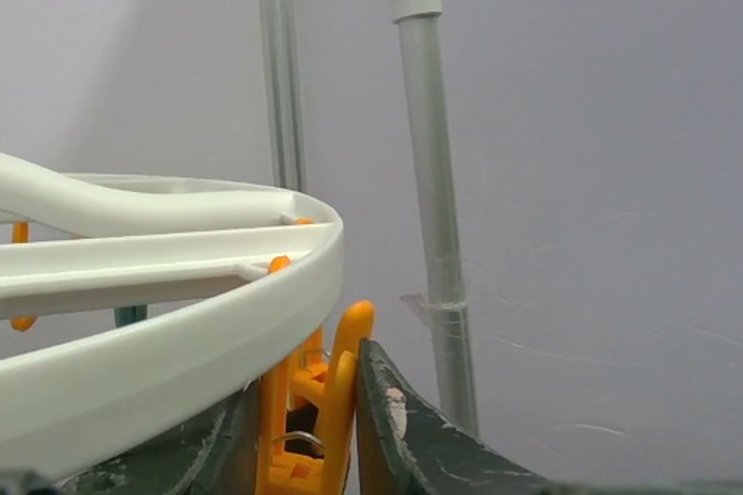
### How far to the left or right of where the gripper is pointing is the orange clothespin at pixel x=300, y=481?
0.2 centimetres left, roughly.

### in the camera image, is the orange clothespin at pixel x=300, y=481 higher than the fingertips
No.

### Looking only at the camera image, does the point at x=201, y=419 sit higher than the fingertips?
No.

